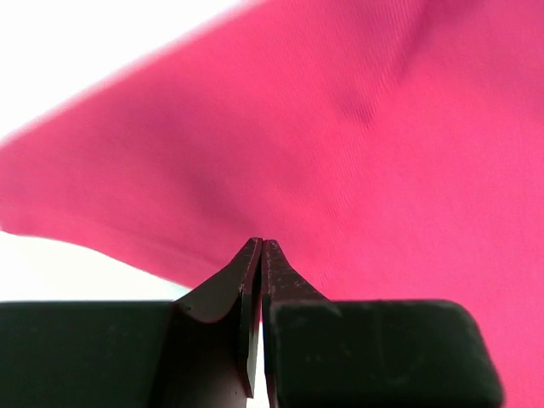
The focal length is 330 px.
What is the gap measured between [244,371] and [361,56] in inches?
5.24

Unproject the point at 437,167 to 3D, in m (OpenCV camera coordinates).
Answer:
(0.076, -0.019, 0.154)

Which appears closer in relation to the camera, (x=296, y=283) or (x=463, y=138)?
(x=296, y=283)

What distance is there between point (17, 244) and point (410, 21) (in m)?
0.261

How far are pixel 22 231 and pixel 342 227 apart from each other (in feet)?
0.619

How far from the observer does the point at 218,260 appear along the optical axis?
18.0 centimetres

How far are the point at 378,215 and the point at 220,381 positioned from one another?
124 millimetres

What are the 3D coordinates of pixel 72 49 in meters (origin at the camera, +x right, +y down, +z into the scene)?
(-0.113, -0.089, 0.185)

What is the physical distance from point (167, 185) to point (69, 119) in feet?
0.191

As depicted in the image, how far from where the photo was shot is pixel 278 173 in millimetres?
164

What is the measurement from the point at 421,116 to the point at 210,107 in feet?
0.320

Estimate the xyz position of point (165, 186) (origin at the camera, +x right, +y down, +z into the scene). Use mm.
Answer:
(-56, -11, 170)

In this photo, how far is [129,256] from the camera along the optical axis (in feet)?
0.641

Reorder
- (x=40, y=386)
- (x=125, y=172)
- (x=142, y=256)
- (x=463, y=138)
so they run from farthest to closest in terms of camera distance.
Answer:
(x=142, y=256) → (x=125, y=172) → (x=463, y=138) → (x=40, y=386)

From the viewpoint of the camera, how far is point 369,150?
0.515ft

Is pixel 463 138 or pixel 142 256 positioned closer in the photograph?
pixel 463 138

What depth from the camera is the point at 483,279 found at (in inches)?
6.28

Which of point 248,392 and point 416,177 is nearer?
point 248,392

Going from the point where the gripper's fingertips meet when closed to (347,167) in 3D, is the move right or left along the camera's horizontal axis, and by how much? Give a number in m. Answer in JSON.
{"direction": "right", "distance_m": 0.041}

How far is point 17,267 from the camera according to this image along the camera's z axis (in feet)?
0.720

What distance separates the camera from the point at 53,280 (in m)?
0.214

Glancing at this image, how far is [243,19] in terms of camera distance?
0.148 metres

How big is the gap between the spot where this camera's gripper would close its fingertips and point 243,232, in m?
0.027

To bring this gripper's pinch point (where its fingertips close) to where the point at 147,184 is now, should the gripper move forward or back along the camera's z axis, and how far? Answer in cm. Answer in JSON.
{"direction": "forward", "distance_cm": 2.1}

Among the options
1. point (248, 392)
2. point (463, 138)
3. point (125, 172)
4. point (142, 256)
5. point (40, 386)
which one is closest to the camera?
point (40, 386)

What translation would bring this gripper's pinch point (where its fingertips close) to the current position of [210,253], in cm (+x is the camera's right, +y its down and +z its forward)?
(-2.9, 0.8, 3.0)

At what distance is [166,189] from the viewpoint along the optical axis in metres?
0.171
